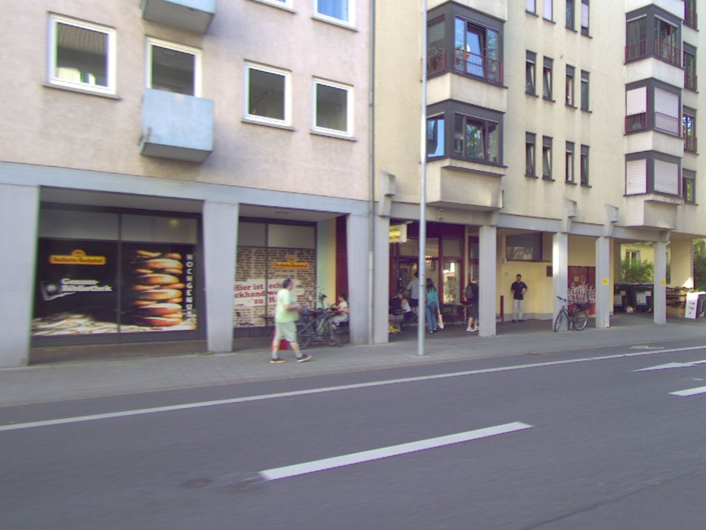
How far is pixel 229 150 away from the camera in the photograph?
1246 cm

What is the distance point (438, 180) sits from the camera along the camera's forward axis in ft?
46.4

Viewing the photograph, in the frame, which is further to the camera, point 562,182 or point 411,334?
point 562,182

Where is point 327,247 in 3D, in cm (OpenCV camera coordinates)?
(-79, -53, 1671)

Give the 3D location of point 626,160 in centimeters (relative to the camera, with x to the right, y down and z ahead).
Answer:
(1049, -388, 1887)

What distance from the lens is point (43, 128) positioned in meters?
10.9

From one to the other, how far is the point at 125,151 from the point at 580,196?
1447 centimetres

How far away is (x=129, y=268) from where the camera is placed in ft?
46.4

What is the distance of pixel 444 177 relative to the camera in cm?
1426

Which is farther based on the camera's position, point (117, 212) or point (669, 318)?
point (669, 318)

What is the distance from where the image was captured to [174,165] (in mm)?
11908

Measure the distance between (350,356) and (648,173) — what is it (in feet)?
46.5

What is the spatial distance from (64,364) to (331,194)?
682 centimetres

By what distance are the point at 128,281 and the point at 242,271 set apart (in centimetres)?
295

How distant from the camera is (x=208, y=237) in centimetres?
1220

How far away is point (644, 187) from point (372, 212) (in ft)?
36.8

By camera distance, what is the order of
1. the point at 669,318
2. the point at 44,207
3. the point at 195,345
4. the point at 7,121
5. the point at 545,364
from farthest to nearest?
the point at 669,318, the point at 44,207, the point at 195,345, the point at 7,121, the point at 545,364

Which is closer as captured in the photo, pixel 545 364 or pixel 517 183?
pixel 545 364

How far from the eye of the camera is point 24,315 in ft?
35.0

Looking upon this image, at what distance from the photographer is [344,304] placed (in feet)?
51.9

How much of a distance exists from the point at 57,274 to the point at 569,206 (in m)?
15.2

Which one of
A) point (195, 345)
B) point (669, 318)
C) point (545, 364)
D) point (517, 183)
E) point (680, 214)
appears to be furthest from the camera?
point (680, 214)

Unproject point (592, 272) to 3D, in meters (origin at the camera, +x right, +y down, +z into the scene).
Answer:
(9.01, 0.26, 18.52)
